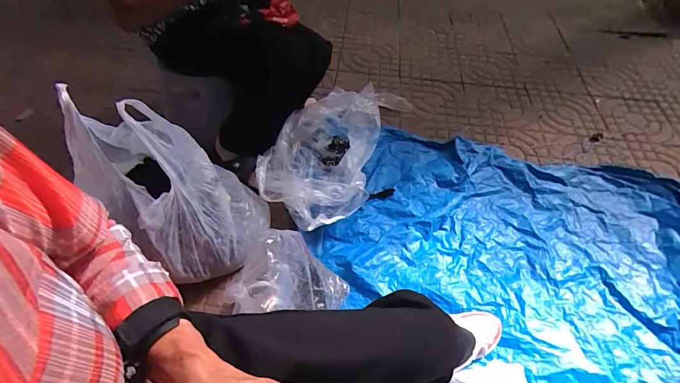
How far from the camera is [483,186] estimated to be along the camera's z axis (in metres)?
1.132

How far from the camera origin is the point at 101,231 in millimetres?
321

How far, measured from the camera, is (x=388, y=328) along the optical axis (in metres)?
0.426

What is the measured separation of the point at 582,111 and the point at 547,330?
968mm

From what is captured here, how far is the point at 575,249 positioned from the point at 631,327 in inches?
8.66

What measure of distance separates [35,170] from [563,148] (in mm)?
1422

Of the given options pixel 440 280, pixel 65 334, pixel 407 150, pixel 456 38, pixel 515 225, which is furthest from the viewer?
pixel 456 38

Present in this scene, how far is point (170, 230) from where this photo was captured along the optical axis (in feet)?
2.392

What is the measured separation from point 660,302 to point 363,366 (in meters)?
0.929

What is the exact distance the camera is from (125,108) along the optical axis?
67.3cm

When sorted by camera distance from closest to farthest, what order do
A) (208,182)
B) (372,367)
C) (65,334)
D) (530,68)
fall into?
(65,334) < (372,367) < (208,182) < (530,68)

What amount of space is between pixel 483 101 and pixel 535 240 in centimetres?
64.3

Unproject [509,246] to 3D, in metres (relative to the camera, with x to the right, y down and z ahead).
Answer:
(0.463, 0.151, 1.014)

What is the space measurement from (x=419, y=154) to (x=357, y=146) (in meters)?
0.250

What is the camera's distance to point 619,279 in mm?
962

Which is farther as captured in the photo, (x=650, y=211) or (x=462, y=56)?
(x=462, y=56)

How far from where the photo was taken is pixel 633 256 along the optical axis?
3.329 ft

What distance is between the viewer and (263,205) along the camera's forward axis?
1.004m

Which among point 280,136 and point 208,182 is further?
point 280,136

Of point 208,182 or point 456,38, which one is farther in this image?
point 456,38

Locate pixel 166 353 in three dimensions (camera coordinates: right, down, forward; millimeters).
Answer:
(-131, 122, 280)

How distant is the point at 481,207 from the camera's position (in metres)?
1.098

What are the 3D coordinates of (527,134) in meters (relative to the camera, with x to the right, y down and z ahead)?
(0.668, -0.204, 1.324)
